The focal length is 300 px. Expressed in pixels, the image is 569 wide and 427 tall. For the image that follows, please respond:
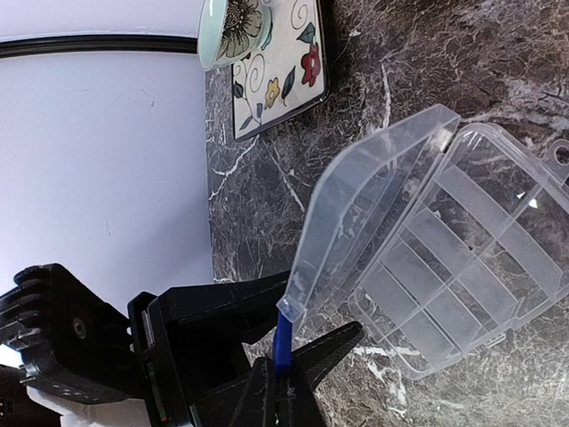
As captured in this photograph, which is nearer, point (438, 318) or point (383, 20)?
point (438, 318)

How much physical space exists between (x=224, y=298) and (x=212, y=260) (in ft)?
1.560

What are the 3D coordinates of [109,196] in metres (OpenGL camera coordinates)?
(-0.341, 0.037, -0.561)

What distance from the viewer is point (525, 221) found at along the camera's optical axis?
10.0 cm

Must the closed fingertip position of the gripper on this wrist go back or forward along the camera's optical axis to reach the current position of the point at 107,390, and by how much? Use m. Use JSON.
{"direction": "back", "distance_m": 0.017}

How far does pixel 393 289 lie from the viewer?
6.75 inches

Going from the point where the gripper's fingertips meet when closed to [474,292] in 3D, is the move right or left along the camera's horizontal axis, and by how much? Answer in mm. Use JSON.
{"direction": "right", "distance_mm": 96}

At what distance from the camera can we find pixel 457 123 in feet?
0.421

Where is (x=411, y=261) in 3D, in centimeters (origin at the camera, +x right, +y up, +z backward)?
(7.6, -2.7, -15.9)

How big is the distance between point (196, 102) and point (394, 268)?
23.82 inches

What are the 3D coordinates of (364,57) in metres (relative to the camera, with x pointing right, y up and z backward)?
(0.061, 0.109, -0.187)

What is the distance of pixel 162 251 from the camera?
603mm

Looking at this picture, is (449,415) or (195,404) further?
(449,415)

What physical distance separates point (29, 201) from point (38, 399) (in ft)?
2.003

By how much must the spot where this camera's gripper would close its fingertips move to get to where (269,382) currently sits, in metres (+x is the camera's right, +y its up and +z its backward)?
(-0.002, 0.006, 0.018)

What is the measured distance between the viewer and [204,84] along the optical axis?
2.138ft

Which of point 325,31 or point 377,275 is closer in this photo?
point 377,275

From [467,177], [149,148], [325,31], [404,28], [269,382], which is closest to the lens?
[269,382]

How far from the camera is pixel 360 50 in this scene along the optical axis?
188 millimetres

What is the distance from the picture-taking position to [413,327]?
0.157 meters

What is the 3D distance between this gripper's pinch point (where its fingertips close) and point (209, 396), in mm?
36

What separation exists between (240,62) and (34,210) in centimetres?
50.5

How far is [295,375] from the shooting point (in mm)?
78

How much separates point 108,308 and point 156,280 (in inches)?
21.04

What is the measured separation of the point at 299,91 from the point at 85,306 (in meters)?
0.224

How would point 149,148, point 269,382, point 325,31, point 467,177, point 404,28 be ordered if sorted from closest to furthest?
1. point 269,382
2. point 467,177
3. point 404,28
4. point 325,31
5. point 149,148

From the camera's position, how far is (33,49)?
1.507 feet
